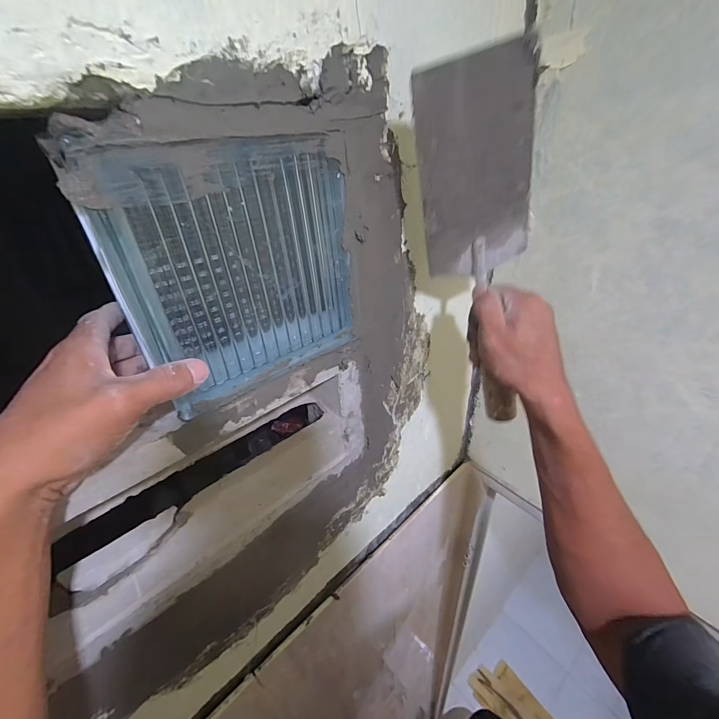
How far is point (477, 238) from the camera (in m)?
0.292
